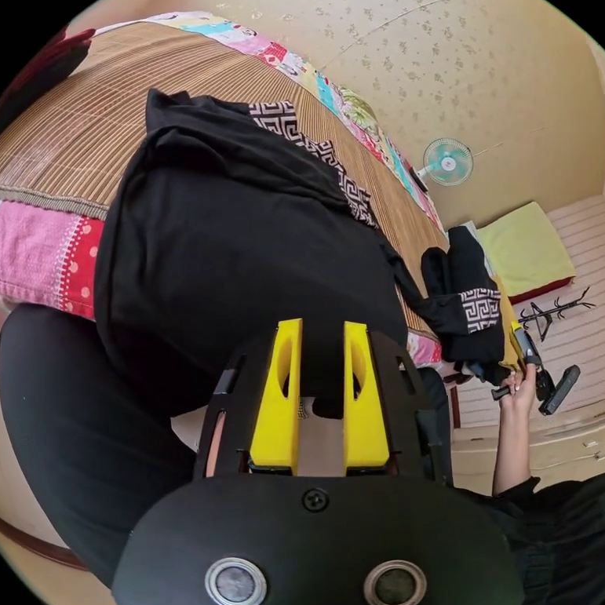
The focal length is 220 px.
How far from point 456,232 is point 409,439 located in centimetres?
63.2

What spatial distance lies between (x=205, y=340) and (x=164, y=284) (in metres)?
0.057

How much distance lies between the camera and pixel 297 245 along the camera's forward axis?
25.8cm

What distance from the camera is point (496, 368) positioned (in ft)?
1.687

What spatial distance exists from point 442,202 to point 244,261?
2.254m

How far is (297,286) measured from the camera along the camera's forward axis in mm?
237

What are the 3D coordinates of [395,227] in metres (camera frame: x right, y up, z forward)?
(0.267, 0.226, 0.599)

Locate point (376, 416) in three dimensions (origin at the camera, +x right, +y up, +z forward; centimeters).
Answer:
(2.5, -3.9, 6.8)

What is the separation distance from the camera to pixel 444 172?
1215 mm

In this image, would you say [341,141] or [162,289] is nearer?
[162,289]

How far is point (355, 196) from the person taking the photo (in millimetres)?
414

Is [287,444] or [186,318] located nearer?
[287,444]

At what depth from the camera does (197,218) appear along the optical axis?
184 mm

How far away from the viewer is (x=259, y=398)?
77mm

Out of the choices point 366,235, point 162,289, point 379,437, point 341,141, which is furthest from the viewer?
point 341,141

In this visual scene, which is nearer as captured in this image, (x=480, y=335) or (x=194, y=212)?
(x=194, y=212)

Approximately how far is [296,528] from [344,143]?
0.799 metres

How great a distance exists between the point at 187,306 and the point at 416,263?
0.621 meters

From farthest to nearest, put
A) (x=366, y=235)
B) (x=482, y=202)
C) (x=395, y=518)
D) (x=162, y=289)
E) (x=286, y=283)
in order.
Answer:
(x=482, y=202) > (x=366, y=235) > (x=286, y=283) > (x=162, y=289) > (x=395, y=518)

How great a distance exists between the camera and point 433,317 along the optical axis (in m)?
0.471

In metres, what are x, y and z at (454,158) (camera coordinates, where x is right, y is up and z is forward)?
(0.981, 1.019, 1.108)

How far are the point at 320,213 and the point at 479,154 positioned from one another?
1.995 m

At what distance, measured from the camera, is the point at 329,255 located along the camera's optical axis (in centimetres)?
29.4
